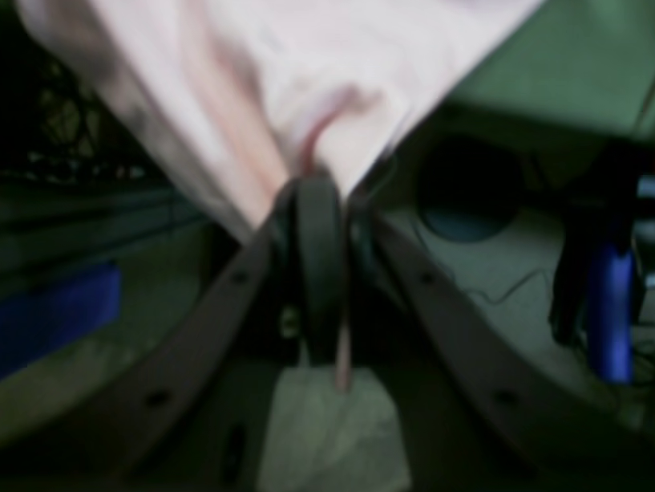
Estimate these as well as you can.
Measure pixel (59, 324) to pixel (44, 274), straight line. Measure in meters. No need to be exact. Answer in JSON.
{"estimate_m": 0.04}
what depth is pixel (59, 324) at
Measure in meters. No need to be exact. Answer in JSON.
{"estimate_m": 0.33}
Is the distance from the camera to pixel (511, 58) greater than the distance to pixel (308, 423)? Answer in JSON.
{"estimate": false}
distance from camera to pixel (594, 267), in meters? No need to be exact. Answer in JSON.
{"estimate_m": 0.26}
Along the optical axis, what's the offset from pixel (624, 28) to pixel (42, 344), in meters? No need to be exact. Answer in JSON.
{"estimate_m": 0.14}
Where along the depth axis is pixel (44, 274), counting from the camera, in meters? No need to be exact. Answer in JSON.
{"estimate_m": 0.32}
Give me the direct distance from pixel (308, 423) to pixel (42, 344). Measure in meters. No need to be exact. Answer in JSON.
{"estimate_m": 0.89}
